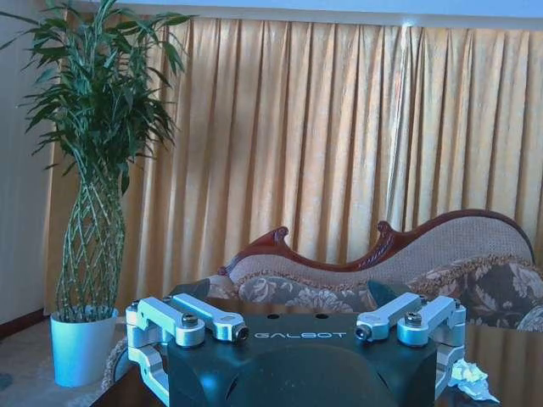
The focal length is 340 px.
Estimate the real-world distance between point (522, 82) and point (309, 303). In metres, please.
2.187 metres
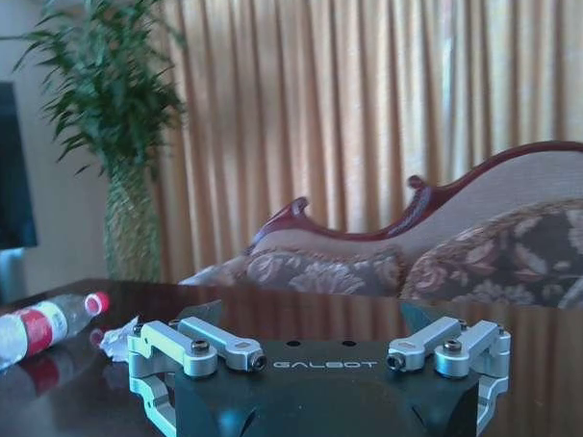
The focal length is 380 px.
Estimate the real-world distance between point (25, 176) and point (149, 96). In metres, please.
0.891 metres
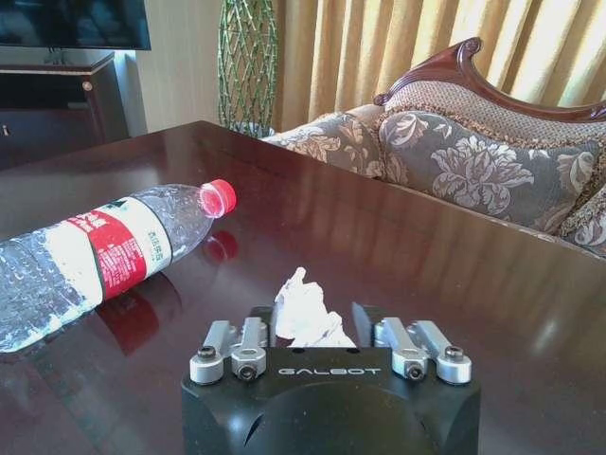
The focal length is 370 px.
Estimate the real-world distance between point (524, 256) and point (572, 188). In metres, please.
0.991 metres
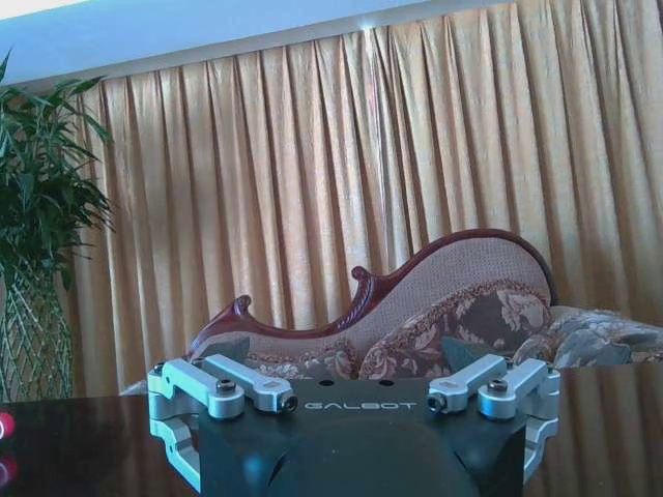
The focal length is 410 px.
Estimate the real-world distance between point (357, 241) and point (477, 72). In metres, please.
1.191 metres
